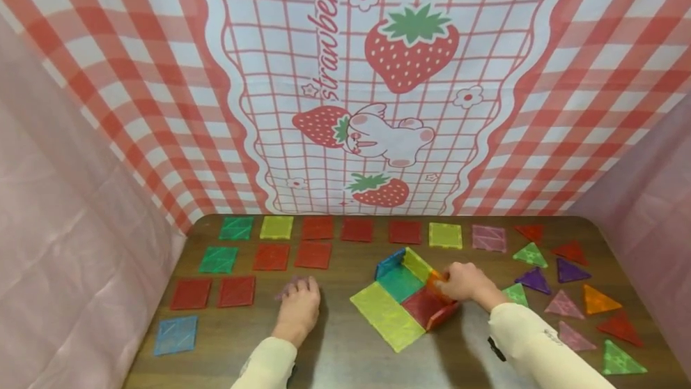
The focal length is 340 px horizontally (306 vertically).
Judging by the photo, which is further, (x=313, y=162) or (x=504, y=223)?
(x=504, y=223)

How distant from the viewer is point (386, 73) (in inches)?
19.66

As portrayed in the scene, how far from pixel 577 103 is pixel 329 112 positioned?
0.409 m

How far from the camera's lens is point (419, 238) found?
80.3 centimetres

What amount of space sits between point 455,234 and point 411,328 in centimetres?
27.9

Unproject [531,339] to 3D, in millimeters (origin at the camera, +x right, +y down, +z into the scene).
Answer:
(244, 211, 436)

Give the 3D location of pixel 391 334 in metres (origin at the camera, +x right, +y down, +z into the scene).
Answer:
(0.089, 0.299, 0.640)

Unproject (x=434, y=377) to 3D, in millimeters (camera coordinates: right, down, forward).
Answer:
(157, 359, 584)

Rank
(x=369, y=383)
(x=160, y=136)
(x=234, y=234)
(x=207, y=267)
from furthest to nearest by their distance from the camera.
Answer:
(x=234, y=234) → (x=207, y=267) → (x=160, y=136) → (x=369, y=383)

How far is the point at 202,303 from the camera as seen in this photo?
69.0 centimetres

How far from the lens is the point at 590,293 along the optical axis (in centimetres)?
69.0

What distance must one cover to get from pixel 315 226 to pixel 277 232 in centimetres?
9.5

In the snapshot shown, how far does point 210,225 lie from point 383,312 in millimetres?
490

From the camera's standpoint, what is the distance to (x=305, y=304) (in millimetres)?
591

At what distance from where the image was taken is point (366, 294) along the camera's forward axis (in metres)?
0.700

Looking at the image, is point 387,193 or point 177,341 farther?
point 387,193

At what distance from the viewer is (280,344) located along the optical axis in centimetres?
49.7

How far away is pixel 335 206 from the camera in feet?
2.737

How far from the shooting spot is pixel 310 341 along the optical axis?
644 mm

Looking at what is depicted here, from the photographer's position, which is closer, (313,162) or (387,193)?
(313,162)

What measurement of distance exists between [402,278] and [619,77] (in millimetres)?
538

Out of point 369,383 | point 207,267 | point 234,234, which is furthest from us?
point 234,234

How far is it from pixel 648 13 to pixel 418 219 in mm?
553
